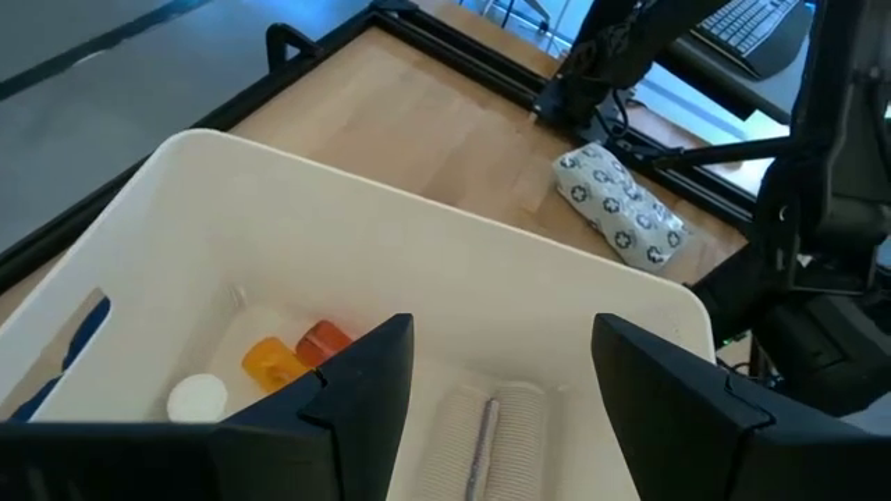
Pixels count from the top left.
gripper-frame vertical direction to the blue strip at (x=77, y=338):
Down
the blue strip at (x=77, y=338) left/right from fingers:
Left 0.20 meters
